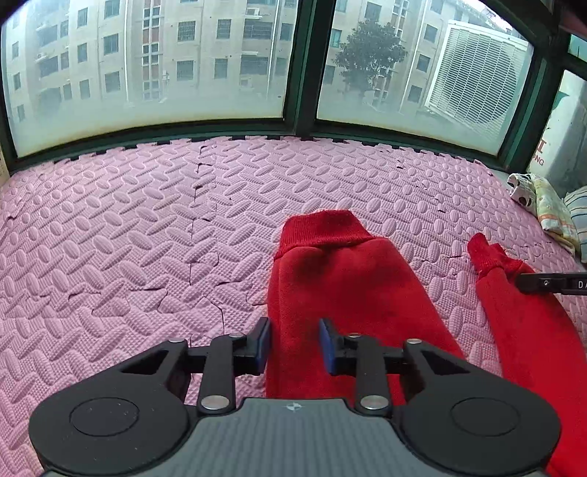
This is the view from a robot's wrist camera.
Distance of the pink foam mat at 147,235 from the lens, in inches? About 8.5in from the camera.
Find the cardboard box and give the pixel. There isn't a cardboard box in this view.
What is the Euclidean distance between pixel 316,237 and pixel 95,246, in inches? Around 7.7in.
